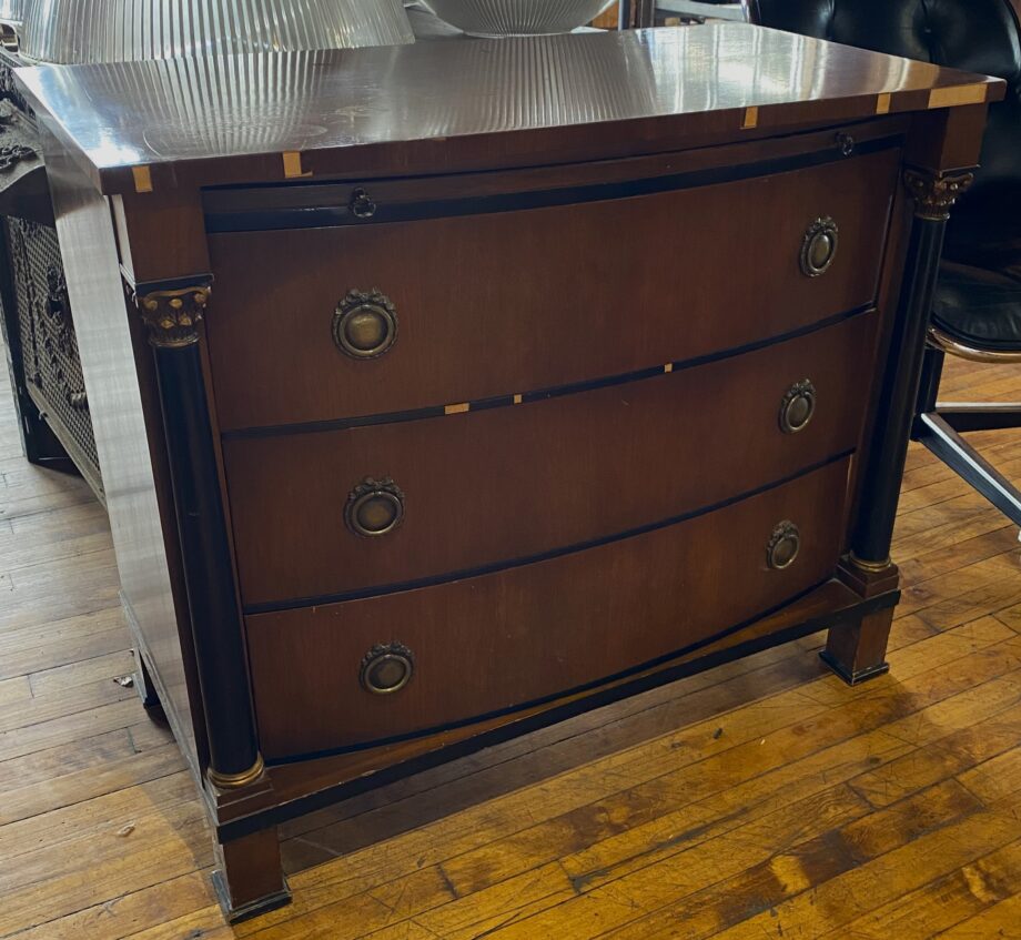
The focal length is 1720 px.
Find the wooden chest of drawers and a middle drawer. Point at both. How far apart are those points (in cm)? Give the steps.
Wooden chest of drawers: pixel (494, 384), depth ≈ 155.7 cm
Middle drawer: pixel (534, 468), depth ≈ 162.1 cm
Difference in the image plane ≈ 8.5 cm
Depth difference = 162.1 − 155.7 = 6.4 cm
Distance = √(difference in the image plane² + depth difference²) = √(8.5² + 6.4²) = 10.6 cm
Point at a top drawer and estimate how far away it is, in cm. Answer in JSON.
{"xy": [534, 292], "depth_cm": 153.3}
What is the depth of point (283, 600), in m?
1.58
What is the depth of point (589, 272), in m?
1.55
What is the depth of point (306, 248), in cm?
143.4
